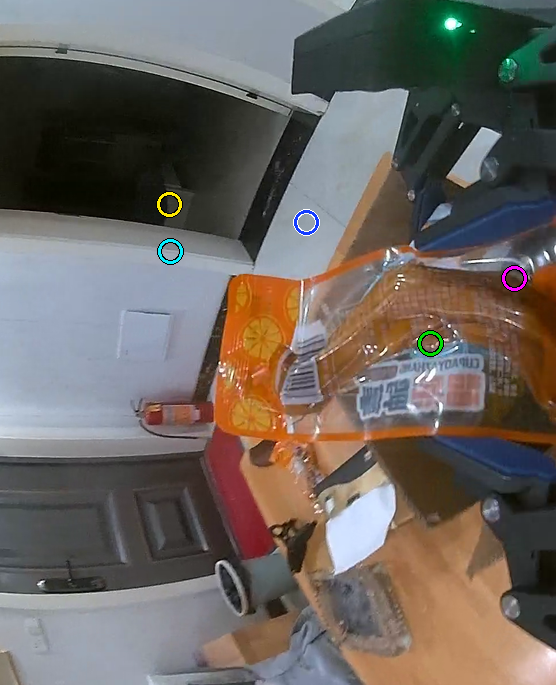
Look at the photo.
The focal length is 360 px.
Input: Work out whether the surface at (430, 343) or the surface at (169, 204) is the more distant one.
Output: The surface at (169, 204).
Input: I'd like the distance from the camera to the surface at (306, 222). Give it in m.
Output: ~1.40 m.
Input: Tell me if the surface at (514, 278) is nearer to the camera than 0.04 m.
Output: No.
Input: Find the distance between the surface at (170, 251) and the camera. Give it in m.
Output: ~1.54 m.
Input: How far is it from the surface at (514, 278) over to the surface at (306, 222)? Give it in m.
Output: ~1.38 m.
